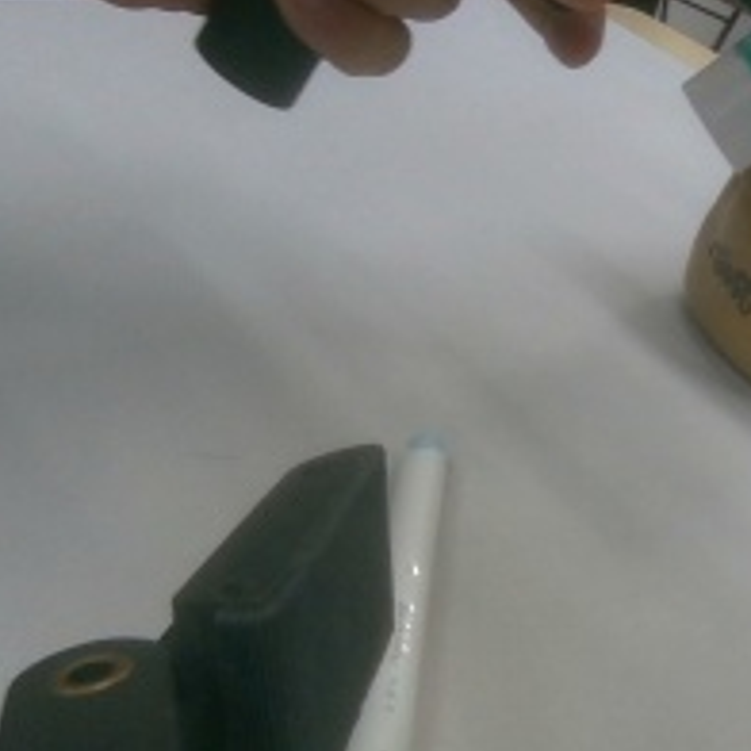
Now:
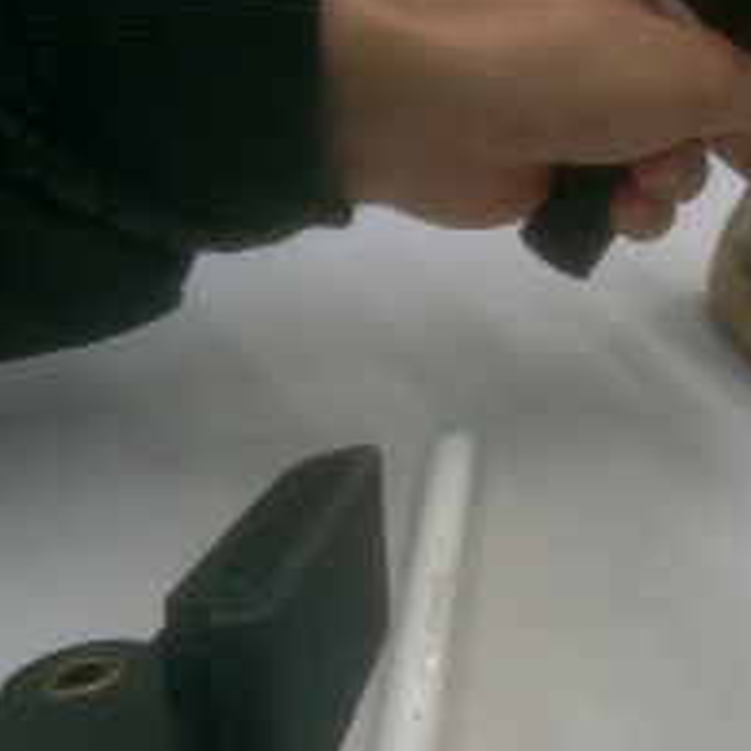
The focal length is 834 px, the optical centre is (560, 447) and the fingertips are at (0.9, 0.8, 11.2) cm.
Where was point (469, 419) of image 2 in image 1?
[439, 431]
